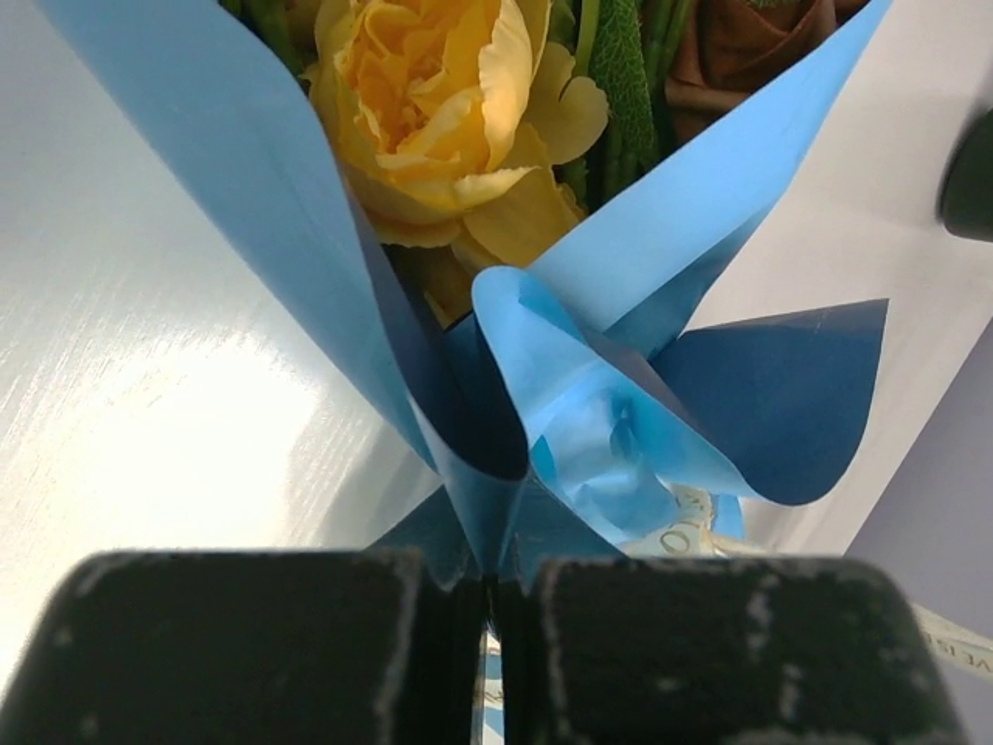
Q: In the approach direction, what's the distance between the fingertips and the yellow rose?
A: 0.010 m
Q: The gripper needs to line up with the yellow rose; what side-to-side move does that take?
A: Left 0.007 m
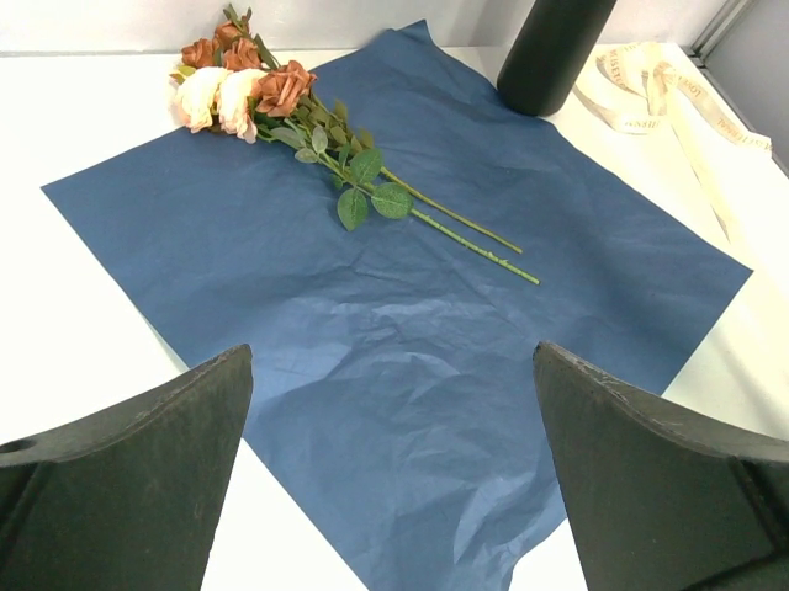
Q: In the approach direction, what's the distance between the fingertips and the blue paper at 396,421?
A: 0.101 m
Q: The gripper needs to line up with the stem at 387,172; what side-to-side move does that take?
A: Left 0.009 m
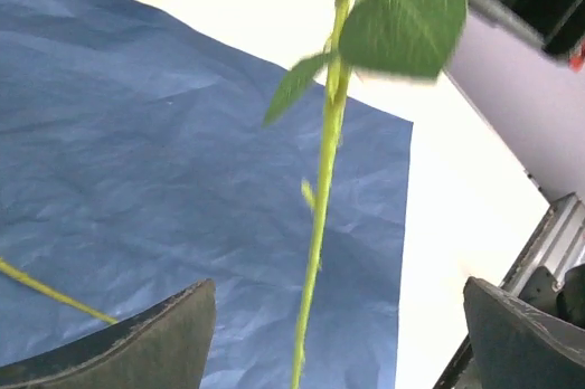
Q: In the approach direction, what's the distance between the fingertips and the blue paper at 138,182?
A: 0.210 m
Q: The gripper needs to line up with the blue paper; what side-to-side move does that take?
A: Left 0.187 m
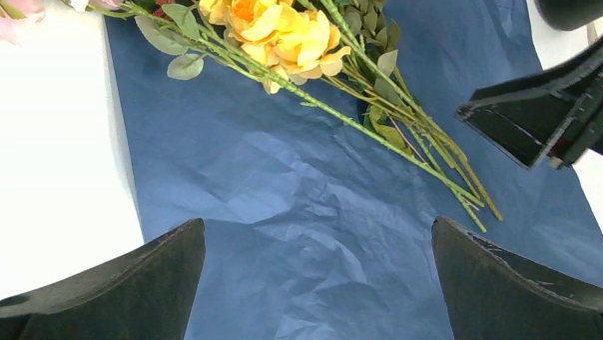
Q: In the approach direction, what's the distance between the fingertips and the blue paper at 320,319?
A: 0.038 m
